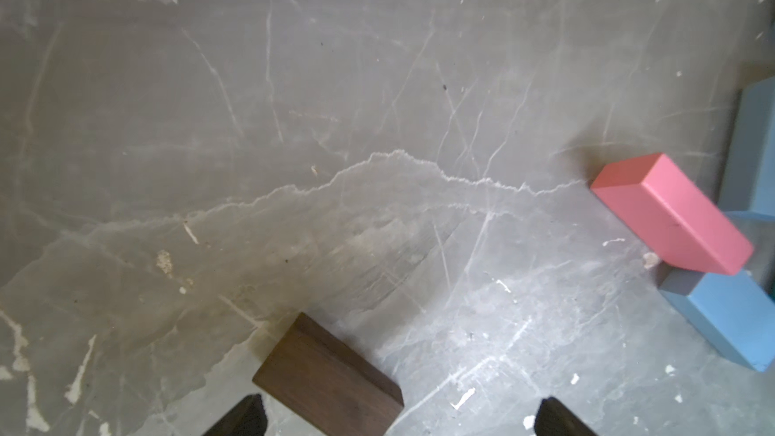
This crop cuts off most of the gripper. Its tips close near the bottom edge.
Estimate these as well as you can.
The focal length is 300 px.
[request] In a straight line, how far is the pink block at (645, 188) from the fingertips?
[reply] Approximately 12.7cm
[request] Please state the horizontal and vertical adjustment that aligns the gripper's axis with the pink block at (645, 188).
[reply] 10.1cm right, 5.3cm up
